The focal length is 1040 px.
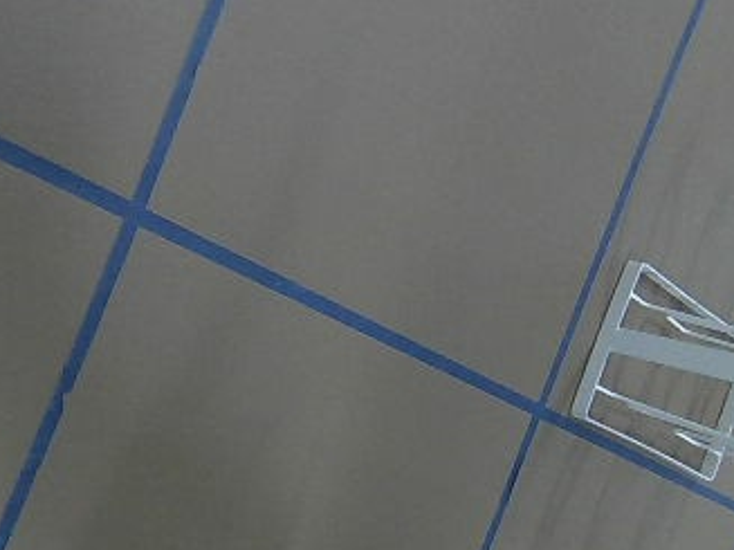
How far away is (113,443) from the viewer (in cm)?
55.2

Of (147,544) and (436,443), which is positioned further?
(436,443)

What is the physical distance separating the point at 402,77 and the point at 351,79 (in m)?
0.043

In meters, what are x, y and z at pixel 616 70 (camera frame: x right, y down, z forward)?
(0.180, -0.148, 0.804)

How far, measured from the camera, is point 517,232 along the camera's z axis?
0.757m

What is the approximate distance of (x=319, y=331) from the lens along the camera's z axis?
64.4cm

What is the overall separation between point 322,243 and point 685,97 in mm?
383

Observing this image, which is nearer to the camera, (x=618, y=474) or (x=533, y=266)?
(x=533, y=266)

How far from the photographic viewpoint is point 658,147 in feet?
2.811

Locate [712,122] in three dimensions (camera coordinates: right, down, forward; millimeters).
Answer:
(280, -123, 903)

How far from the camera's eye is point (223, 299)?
1.935ft

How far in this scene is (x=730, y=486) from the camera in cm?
103.8

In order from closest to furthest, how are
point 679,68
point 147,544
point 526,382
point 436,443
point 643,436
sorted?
point 147,544
point 436,443
point 526,382
point 679,68
point 643,436

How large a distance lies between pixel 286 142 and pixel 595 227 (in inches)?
12.17

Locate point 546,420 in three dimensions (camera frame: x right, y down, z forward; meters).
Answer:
(0.138, 0.113, 0.819)

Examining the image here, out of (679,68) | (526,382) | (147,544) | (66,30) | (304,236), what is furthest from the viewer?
(679,68)

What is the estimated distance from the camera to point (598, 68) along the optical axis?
2.589 feet

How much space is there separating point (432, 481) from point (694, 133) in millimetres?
368

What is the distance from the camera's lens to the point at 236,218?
588mm

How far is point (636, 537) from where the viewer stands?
3.071 feet

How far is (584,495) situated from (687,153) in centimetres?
28.9

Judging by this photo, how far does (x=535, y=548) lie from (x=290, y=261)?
361mm

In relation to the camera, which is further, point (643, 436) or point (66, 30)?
point (643, 436)
